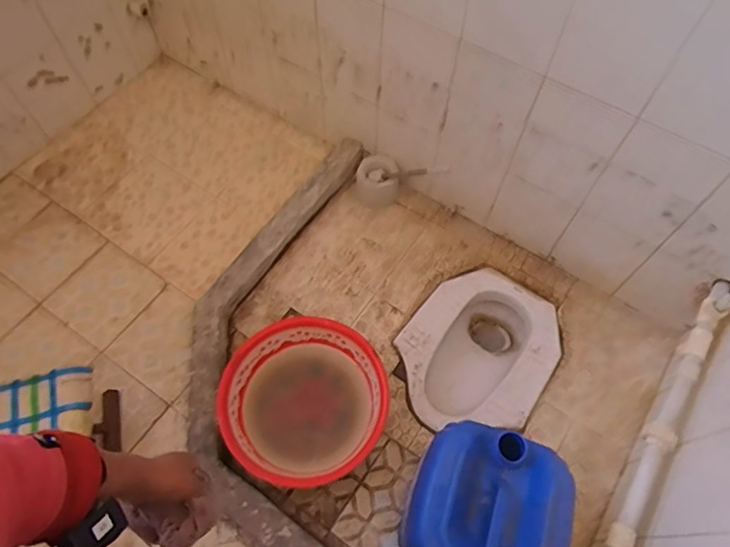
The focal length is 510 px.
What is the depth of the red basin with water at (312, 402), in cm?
119.9
